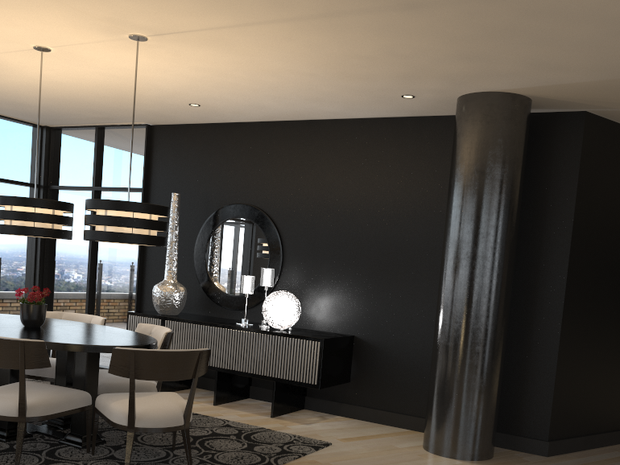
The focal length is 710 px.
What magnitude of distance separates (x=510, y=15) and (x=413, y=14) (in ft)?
1.63

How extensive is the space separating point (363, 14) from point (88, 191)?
5.13m

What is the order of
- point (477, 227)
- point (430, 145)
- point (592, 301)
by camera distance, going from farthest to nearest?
point (430, 145), point (592, 301), point (477, 227)

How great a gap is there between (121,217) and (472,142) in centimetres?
261

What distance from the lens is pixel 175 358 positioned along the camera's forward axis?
4190 mm

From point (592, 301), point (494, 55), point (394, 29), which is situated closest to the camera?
point (394, 29)

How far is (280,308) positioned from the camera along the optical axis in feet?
20.4

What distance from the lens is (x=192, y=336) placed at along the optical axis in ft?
21.7

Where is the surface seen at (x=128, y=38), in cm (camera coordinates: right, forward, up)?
(-117, 478, 124)

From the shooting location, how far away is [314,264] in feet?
22.1

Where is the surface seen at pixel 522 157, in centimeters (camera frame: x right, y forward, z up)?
(158, 543, 55)

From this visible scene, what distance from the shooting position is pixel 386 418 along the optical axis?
20.4ft

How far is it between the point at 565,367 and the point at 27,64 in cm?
486

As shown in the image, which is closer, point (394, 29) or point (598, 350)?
point (394, 29)

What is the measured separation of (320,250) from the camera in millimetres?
6716

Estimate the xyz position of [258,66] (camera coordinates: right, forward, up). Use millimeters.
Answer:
(-361, 5196, 1157)

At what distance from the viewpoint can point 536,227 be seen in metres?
5.78

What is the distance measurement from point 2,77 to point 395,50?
138 inches

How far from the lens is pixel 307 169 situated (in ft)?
22.5

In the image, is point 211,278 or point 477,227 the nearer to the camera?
point 477,227

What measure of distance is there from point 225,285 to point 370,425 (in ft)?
6.89

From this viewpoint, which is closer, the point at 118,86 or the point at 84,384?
the point at 84,384

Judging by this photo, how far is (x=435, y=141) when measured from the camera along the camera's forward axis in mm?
6261
